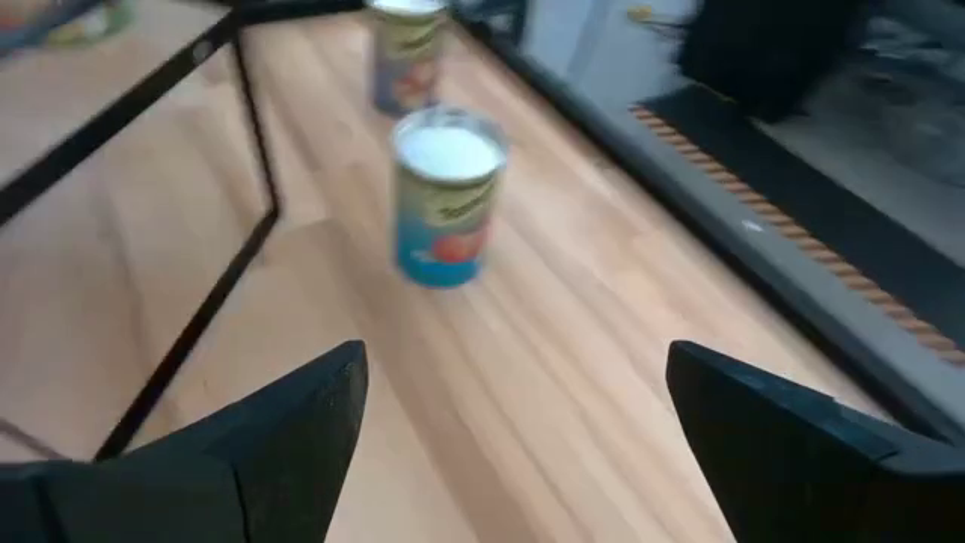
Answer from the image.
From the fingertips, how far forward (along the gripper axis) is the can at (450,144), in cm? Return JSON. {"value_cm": 20.3}
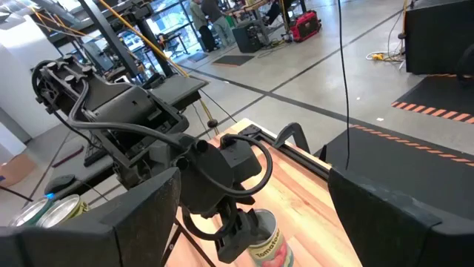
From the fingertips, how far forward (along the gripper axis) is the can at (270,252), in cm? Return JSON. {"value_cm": 15.0}
